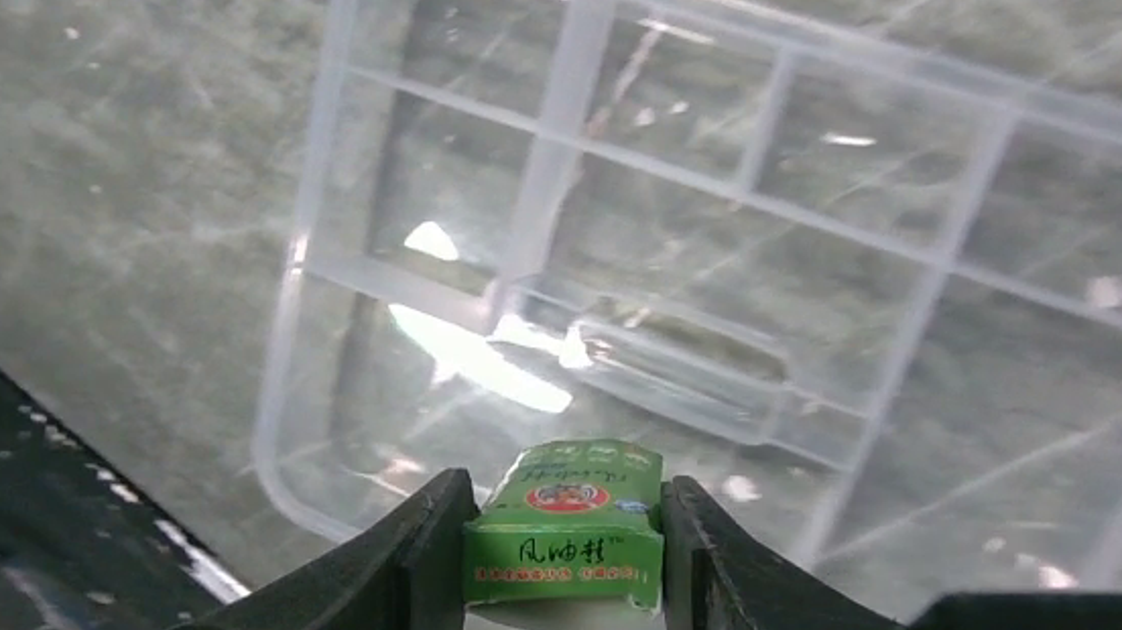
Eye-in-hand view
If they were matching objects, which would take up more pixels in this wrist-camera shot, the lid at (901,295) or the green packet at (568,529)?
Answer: The green packet.
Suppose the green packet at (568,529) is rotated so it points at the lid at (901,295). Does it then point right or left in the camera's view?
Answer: Right.
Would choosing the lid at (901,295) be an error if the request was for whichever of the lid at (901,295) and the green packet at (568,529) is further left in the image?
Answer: Yes.
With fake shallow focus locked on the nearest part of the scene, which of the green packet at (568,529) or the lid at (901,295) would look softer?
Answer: The lid.
